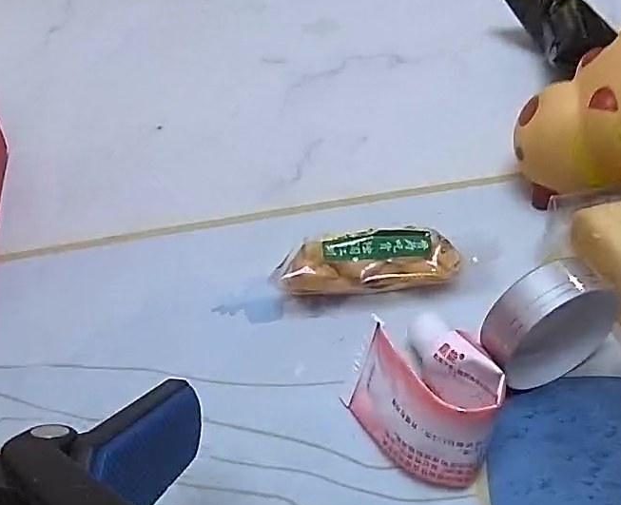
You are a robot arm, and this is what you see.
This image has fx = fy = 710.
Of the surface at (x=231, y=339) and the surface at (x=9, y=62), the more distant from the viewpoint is the surface at (x=9, y=62).
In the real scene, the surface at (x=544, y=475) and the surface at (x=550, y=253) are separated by 0.085 metres, point to point.
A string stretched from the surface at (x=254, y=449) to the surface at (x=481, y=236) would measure 0.109 metres.
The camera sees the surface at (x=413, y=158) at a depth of 0.277 metres.
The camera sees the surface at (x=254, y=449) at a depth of 0.197 metres.
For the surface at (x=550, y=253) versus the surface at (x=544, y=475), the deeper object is the surface at (x=550, y=253).
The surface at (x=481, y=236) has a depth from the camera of 0.245 metres.
